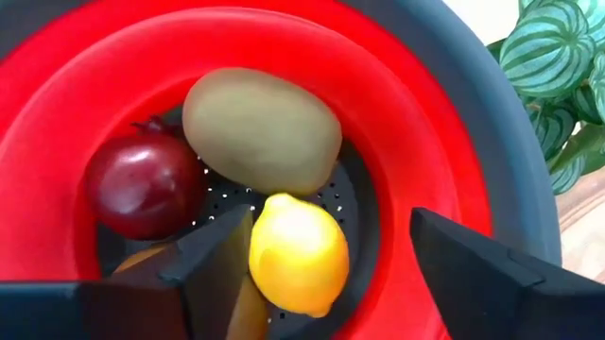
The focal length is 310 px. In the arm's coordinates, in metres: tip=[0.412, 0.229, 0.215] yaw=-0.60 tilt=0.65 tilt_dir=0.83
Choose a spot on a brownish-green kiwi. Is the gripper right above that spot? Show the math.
Brownish-green kiwi: pixel (262, 129)
Going straight down, the gripper lands at: (327, 229)
Error right in the image ≈ -0.026 m
Error up in the image ≈ 0.037 m
Image right, in the arm's axes = (cos(yaw), sin(yaw)) = (cos(-0.60), sin(-0.60)) = (0.825, -0.565)
Image up, in the arm's axes = (-sin(yaw), cos(yaw)) = (0.565, 0.825)
Move = error right * image right + error up * image up = -0.026 * (0.825, -0.565) + 0.037 * (0.565, 0.825) = (-0.001, 0.045) m
New position = tip + move = (0.412, 0.229) + (-0.001, 0.045) = (0.411, 0.274) m
Distance to move = sqrt((-0.001)^2 + 0.045^2) = 0.045 m
Lined up (within 0.02 m)? 0.045 >= 0.02, so no
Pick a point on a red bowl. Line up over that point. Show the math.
Red bowl: pixel (397, 142)
Going straight down, the gripper lands at: (327, 229)
Error right in the image ≈ 0.030 m
Error up in the image ≈ 0.036 m
Image right, in the arm's axes = (cos(yaw), sin(yaw)) = (cos(-0.60), sin(-0.60)) = (0.825, -0.565)
Image up, in the arm's axes = (-sin(yaw), cos(yaw)) = (0.565, 0.825)
Move = error right * image right + error up * image up = 0.030 * (0.825, -0.565) + 0.036 * (0.565, 0.825) = (0.045, 0.013) m
New position = tip + move = (0.412, 0.229) + (0.045, 0.013) = (0.457, 0.242) m
Distance to move = sqrt(0.045^2 + 0.013^2) = 0.047 m
Already lined up (within 0.02 m)? 0.047 >= 0.02, so no
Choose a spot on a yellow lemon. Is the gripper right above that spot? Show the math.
Yellow lemon: pixel (298, 254)
Going straight down, the gripper lands at: (327, 229)
Error right in the image ≈ -0.011 m
Error up in the image ≈ -0.010 m
Image right, in the arm's axes = (cos(yaw), sin(yaw)) = (cos(-0.60), sin(-0.60)) = (0.825, -0.565)
Image up, in the arm's axes = (-sin(yaw), cos(yaw)) = (0.565, 0.825)
Move = error right * image right + error up * image up = -0.011 * (0.825, -0.565) + (-0.010) * (0.565, 0.825) = (-0.015, -0.002) m
New position = tip + move = (0.412, 0.229) + (-0.015, -0.002) = (0.397, 0.227) m
Distance to move = sqrt((-0.015)^2 + (-0.002)^2) = 0.015 m
Lined up (within 0.02 m)? 0.015 < 0.02, so yes
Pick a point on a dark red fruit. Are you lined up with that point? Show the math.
Dark red fruit: pixel (142, 184)
Going straight down, the gripper lands at: (327, 229)
Error right in the image ≈ -0.071 m
Error up in the image ≈ 0.016 m
Image right, in the arm's axes = (cos(yaw), sin(yaw)) = (cos(-0.60), sin(-0.60)) = (0.825, -0.565)
Image up, in the arm's axes = (-sin(yaw), cos(yaw)) = (0.565, 0.825)
Move = error right * image right + error up * image up = -0.071 * (0.825, -0.565) + 0.016 * (0.565, 0.825) = (-0.050, 0.053) m
New position = tip + move = (0.412, 0.229) + (-0.050, 0.053) = (0.362, 0.282) m
Distance to move = sqrt((-0.050)^2 + 0.053^2) = 0.073 m
Lined up (within 0.02 m)? 0.073 >= 0.02, so no
